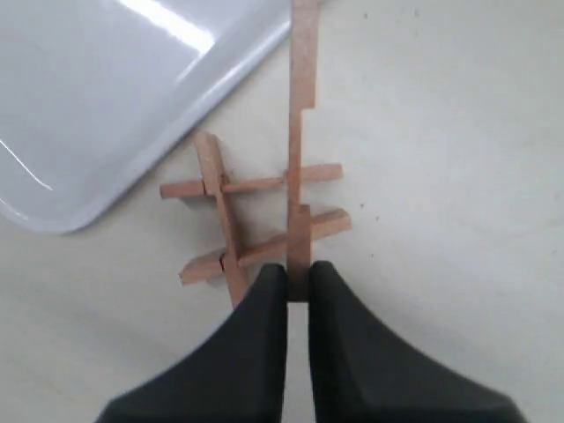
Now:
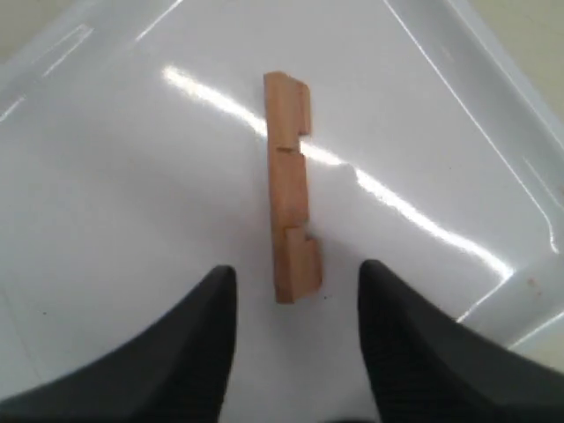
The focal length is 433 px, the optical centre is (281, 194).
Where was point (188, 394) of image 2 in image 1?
on the gripper
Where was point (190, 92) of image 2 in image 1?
out of view
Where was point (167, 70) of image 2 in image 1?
out of view
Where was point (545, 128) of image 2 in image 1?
out of view
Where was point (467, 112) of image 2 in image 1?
out of view
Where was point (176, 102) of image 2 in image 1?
out of view
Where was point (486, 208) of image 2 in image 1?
out of view
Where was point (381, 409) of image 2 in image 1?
on the gripper
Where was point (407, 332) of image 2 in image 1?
on the gripper
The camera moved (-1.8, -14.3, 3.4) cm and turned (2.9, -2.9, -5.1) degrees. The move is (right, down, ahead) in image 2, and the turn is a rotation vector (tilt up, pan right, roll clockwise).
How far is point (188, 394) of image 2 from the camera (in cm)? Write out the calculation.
Same point in image 1: it moves with the camera, so can't triangulate
Estimated depth ≈ 7.0 cm
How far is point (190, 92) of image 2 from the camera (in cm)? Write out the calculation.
Same point in image 1: out of view, so can't triangulate
Estimated depth ≈ 17.1 cm
